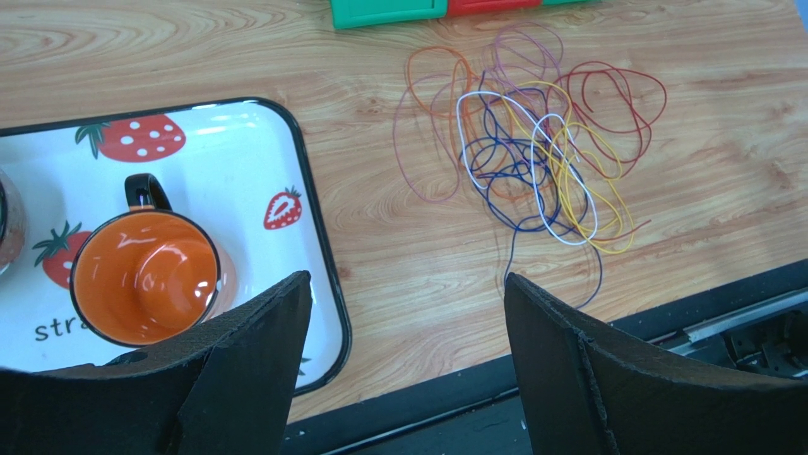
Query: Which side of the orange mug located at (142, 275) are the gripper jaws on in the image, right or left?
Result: right
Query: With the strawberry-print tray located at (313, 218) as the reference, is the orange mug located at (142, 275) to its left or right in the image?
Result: left
